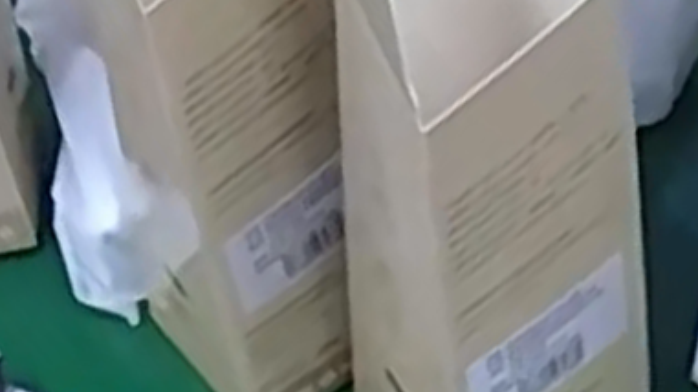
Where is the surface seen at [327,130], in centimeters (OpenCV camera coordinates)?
(-0.5, -1.6, 36.3)

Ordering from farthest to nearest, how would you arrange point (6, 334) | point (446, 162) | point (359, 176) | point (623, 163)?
point (6, 334), point (359, 176), point (623, 163), point (446, 162)

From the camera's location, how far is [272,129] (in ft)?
1.150

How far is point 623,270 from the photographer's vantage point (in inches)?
13.80

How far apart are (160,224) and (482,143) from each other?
0.592 feet

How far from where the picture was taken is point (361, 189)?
1.226 ft

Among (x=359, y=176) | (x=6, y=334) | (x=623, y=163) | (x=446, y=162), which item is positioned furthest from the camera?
(x=6, y=334)

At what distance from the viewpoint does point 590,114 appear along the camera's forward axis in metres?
0.312

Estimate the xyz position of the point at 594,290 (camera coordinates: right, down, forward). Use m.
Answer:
(0.058, 0.022, 0.347)

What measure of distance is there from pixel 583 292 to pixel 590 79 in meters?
0.061

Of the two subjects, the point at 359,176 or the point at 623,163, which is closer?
the point at 623,163

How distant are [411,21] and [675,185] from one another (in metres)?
0.190

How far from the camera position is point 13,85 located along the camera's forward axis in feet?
1.567

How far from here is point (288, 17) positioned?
0.338 m

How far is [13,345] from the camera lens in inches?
19.40

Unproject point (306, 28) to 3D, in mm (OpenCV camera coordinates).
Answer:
(-10, -40, 344)

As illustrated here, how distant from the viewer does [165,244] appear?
0.455 m

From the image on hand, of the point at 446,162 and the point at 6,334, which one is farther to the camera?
the point at 6,334

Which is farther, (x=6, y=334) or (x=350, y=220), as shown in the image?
(x=6, y=334)

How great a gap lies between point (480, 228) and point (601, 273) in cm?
5.4

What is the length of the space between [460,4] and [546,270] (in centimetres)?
7.1

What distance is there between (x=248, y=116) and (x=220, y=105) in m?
0.010

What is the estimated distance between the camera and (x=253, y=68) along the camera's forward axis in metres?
0.338
